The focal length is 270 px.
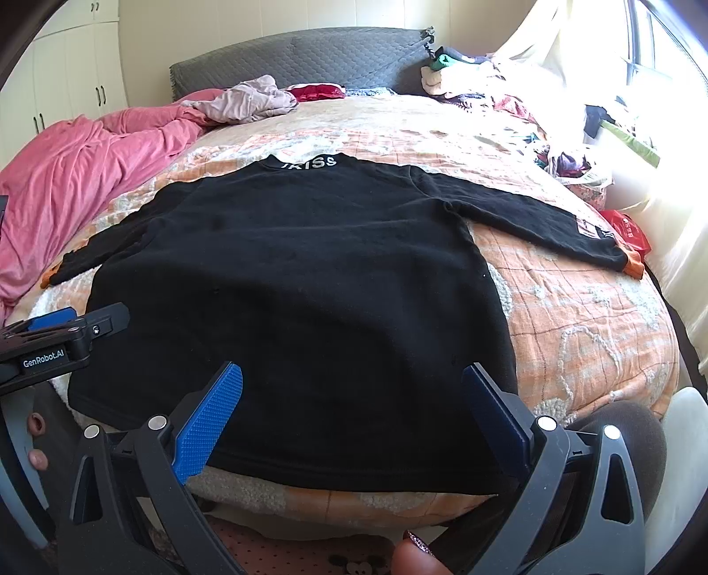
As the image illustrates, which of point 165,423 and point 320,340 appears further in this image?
point 320,340

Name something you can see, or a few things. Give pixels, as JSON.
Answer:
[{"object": "cream wall", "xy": [265, 17]}, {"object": "big bed", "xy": [588, 309]}]

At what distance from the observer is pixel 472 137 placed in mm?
636

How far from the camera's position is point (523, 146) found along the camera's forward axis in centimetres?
128.0

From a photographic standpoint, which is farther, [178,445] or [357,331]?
[357,331]

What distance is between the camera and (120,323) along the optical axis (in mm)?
132

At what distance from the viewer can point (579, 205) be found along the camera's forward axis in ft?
1.142

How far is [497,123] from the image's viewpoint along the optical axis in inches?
49.84

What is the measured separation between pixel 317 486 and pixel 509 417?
0.136 meters

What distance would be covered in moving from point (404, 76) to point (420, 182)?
1.919m

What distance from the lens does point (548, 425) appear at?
0.192ft

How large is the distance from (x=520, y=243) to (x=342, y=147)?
16.55 inches

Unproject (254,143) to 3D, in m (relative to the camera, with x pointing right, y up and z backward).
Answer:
(-0.258, 0.389, -0.612)

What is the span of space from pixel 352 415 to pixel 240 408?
76 millimetres

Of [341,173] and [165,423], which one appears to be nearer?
[165,423]

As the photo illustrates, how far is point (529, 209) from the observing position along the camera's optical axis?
30.9 cm

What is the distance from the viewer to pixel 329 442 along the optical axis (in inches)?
5.95

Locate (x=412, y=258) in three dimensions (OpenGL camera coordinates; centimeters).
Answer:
(5.3, 2.8, -23.6)
